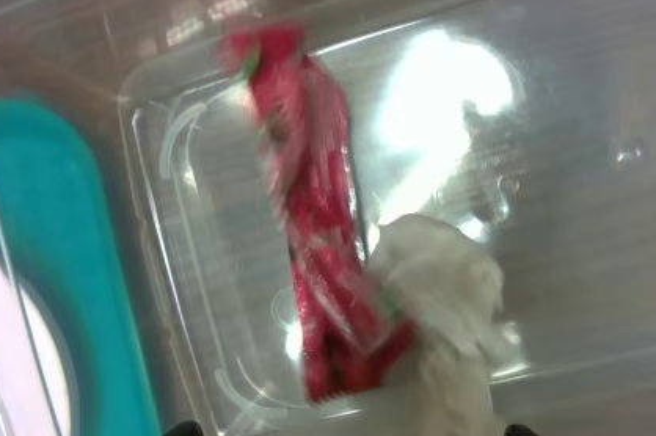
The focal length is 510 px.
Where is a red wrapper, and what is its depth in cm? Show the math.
Position in the image: (357, 330)
Edge pixels: (277, 25), (367, 387)
Apparent size = √((367 − 277)² + (387 − 25)²) = 373 px
Actual size ≈ 16.2 cm
Depth = focal length × actual size ÷ apparent size = 510 × 16.2 ÷ 373 = 22.2 cm
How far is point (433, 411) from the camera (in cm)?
22.4
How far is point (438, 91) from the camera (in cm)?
21.6
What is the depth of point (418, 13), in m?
0.215
